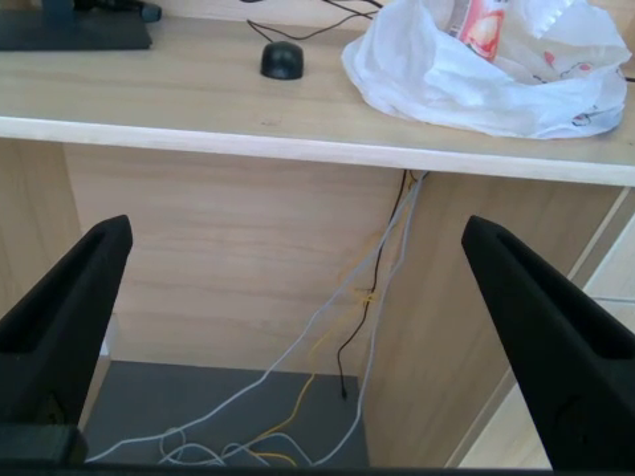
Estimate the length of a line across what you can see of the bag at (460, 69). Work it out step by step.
Physical size: about 27.7 cm
Opposite edges: (346, 69), (619, 69)
Size in pixels = 619 - 346 = 273 px
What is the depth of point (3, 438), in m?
0.063
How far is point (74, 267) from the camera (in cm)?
10.4
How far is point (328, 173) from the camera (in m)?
0.888
